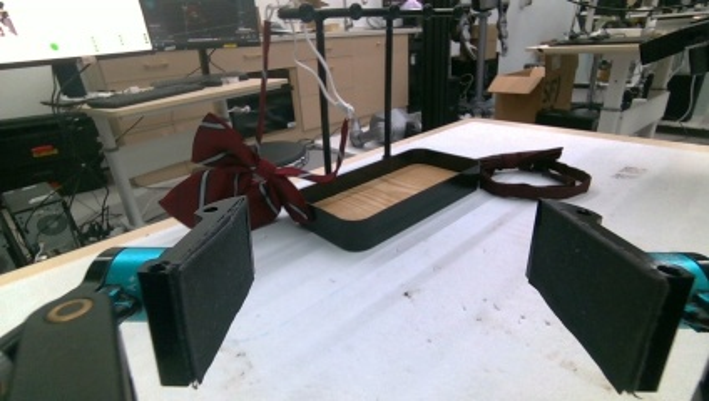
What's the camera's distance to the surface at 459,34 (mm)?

Looks like 3360 mm.

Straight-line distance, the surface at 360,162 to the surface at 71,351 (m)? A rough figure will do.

They're about 0.49 m apart.

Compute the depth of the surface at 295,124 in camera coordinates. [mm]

Close to 3045 mm.

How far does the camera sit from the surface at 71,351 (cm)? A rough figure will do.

5 cm, roughly.

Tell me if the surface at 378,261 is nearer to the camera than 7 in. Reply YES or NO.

NO

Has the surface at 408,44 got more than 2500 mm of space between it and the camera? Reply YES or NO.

YES

